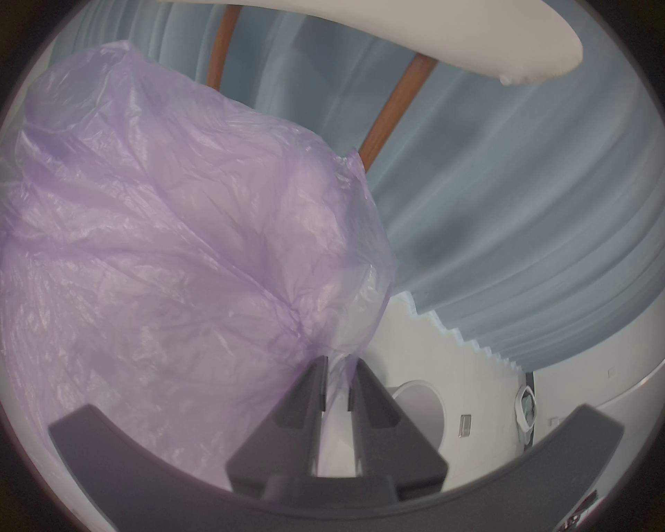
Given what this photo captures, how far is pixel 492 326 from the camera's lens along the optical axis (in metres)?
0.667

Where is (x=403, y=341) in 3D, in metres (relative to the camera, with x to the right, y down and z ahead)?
(0.290, 0.309, 0.673)

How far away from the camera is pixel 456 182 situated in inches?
12.84

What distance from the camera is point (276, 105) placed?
282mm

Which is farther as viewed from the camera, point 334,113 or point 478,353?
point 478,353

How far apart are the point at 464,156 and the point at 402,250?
1.211 ft

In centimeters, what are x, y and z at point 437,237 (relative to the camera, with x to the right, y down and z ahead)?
(31.4, -8.6, 48.4)

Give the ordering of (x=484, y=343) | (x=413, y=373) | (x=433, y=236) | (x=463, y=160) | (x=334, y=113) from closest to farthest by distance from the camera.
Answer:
(x=463, y=160), (x=334, y=113), (x=433, y=236), (x=413, y=373), (x=484, y=343)

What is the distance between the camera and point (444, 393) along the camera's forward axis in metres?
0.624

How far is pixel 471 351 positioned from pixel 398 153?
111.6 centimetres

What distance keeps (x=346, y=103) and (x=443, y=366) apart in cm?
104.2

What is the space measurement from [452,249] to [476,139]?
30.0 centimetres

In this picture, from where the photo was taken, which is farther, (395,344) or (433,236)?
(395,344)

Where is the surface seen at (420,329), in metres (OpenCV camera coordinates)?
(0.402, 0.292, 0.741)

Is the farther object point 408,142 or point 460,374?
point 460,374

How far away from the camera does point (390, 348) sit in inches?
24.86

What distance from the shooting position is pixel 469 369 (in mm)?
757

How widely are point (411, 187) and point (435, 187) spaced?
0.060 metres

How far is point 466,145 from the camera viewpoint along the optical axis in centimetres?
24.7

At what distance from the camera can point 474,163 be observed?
27.4 cm

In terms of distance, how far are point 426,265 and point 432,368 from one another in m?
0.502

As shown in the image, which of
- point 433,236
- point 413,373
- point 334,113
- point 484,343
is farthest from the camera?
point 484,343

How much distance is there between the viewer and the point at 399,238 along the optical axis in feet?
1.662
